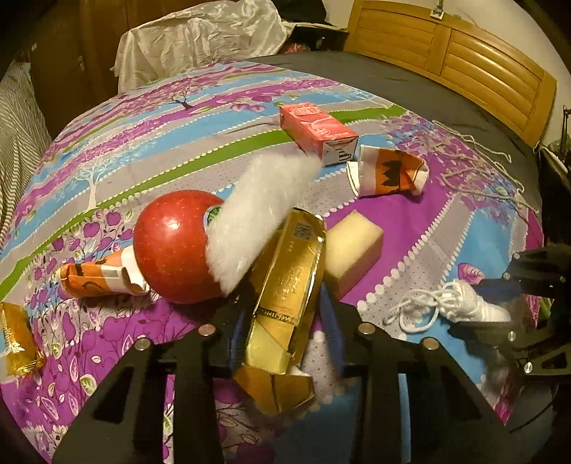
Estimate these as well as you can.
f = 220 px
The camera sees the surface at [303, 278] at a depth of 0.103 meters.
As the crow flies, the surface at [269, 53] to the surface at [137, 90] is 0.839 meters.
In terms of distance to the camera, between the surface at [137, 90] and the surface at [438, 174] the larger belongs to the surface at [137, 90].
In this image, the depth of the surface at [454, 180] is roughly 0.248 meters.
